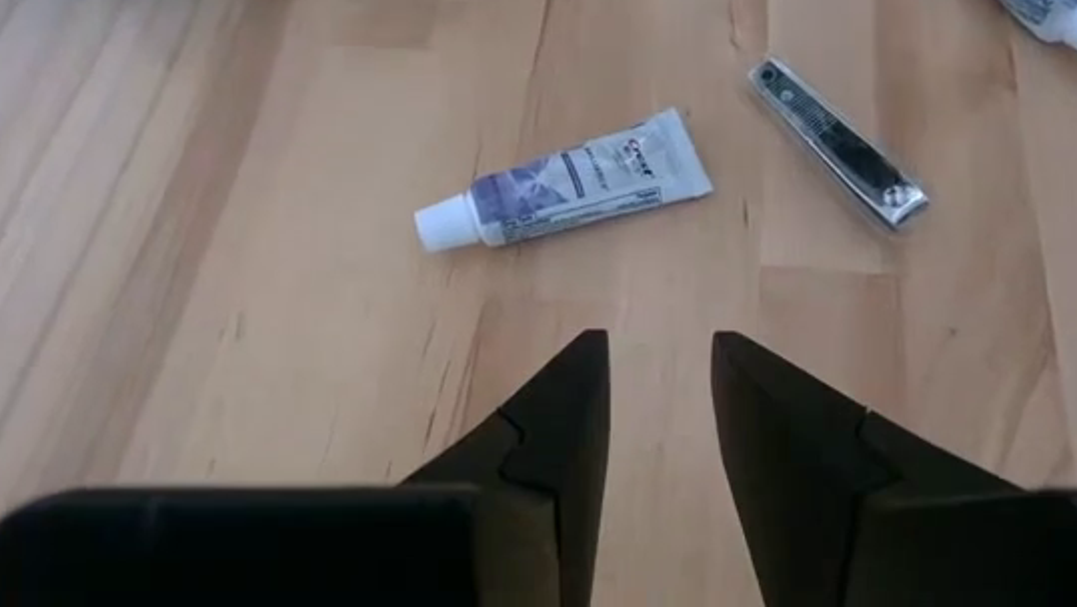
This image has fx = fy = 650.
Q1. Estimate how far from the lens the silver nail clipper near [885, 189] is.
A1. 21.2 centimeters.

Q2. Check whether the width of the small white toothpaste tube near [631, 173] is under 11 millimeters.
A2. No.

